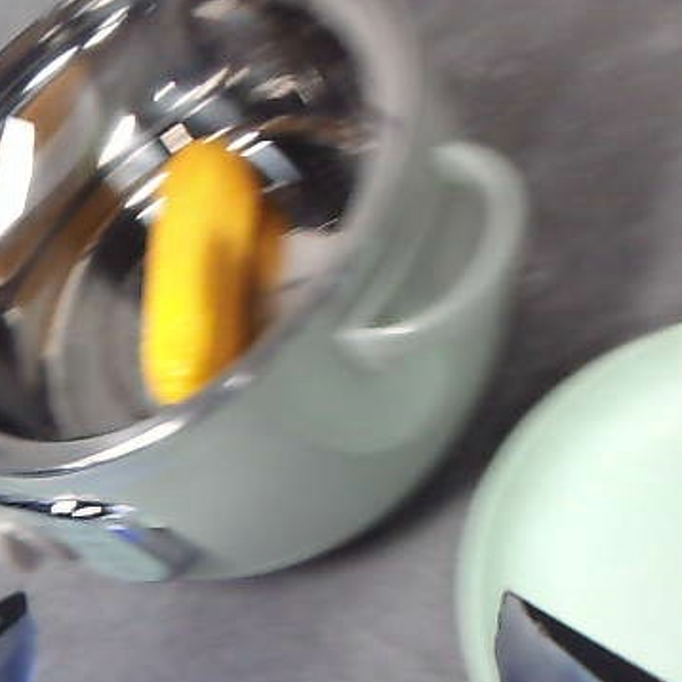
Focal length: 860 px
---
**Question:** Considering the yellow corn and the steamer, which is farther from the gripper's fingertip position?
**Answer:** yellow corn

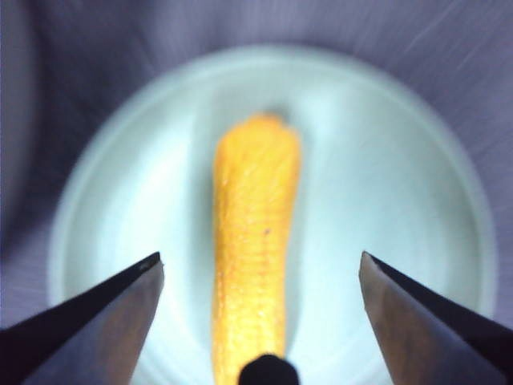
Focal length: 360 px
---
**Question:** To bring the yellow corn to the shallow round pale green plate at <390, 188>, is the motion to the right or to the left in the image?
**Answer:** right

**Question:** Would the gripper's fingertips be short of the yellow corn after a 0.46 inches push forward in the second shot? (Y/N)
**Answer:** Y.

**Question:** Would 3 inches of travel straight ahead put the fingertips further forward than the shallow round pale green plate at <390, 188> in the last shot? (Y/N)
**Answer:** Y.

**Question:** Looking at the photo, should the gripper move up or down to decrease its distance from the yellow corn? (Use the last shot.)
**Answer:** up

